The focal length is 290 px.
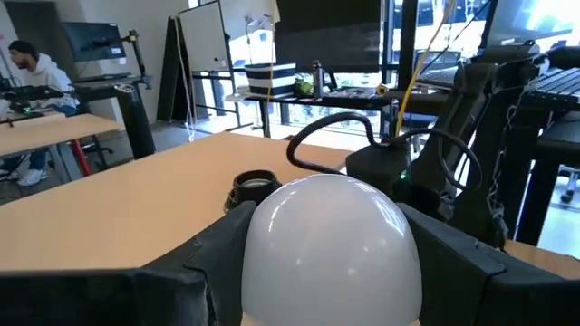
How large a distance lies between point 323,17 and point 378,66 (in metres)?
0.874

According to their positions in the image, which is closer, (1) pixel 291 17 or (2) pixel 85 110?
(2) pixel 85 110

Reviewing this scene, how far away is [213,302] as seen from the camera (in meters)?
0.065

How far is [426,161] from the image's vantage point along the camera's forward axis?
0.403 meters

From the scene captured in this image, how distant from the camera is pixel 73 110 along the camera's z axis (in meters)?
2.479

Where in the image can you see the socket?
(252, 184)

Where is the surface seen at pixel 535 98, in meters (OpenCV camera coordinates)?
(0.525, -0.147, 0.628)

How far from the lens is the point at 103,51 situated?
2.639 metres

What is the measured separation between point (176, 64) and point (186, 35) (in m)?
0.456

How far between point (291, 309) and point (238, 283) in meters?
0.016

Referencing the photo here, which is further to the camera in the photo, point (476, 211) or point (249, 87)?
point (249, 87)

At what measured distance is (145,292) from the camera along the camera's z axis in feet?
0.136

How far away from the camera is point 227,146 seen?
3.981ft

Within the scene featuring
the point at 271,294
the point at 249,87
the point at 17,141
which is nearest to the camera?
the point at 271,294

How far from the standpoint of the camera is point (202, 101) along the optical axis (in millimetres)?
4539

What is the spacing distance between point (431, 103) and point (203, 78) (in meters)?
4.085

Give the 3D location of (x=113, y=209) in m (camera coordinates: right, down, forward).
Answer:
(-0.481, 0.117, 0.782)

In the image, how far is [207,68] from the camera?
423.3cm
